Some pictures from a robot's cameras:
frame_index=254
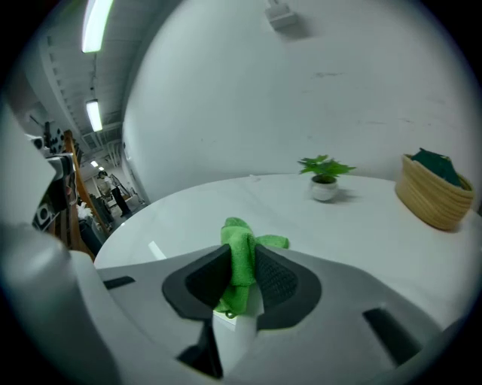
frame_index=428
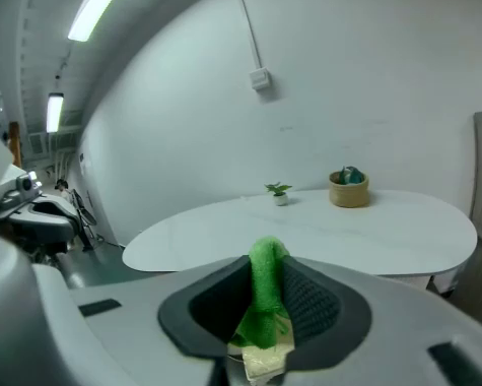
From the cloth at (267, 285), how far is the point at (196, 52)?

1183 mm

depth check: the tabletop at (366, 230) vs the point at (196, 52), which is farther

the point at (196, 52)

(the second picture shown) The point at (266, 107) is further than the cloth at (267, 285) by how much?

577 mm

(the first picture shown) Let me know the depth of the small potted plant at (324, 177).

204 mm

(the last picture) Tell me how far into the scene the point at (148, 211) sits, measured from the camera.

1498 mm

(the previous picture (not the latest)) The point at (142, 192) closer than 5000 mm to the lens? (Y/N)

Y

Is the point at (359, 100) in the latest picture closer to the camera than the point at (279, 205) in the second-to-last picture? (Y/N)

N

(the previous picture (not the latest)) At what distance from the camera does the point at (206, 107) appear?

467 mm

